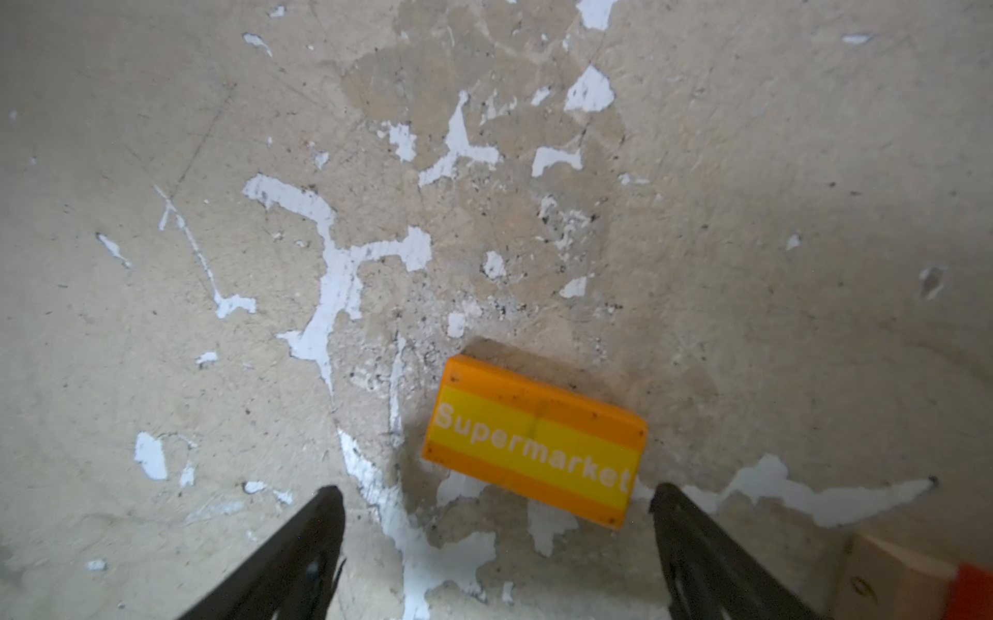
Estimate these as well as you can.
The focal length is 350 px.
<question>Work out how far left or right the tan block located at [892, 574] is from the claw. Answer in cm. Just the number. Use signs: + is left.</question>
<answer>-10.2</answer>
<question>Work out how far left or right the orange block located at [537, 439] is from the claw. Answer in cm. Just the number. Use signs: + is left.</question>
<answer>-1.3</answer>
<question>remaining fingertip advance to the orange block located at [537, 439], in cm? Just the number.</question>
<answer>1.0</answer>
